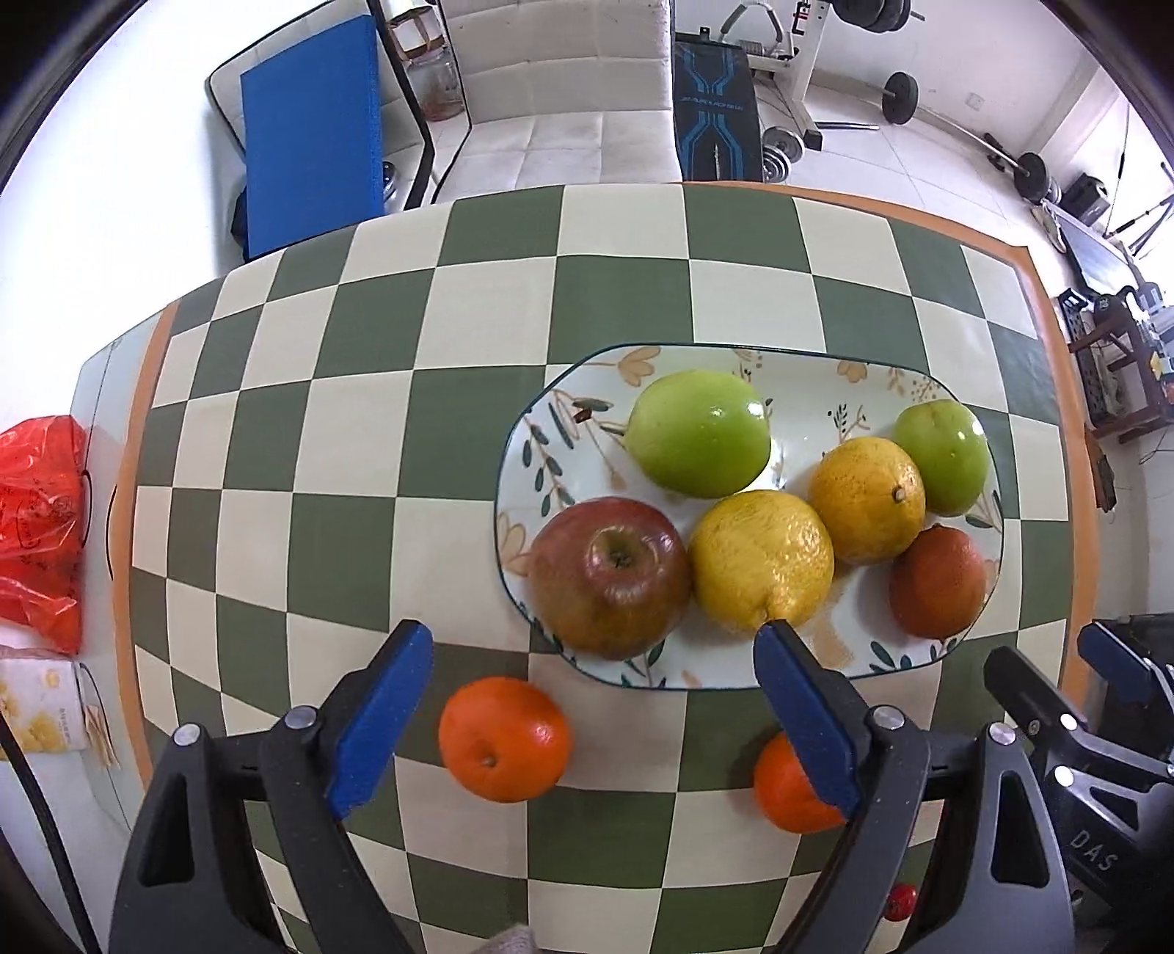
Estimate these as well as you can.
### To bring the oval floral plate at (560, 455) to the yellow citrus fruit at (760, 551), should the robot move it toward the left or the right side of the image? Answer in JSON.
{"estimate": "right"}

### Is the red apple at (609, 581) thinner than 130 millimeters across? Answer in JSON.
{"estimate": true}

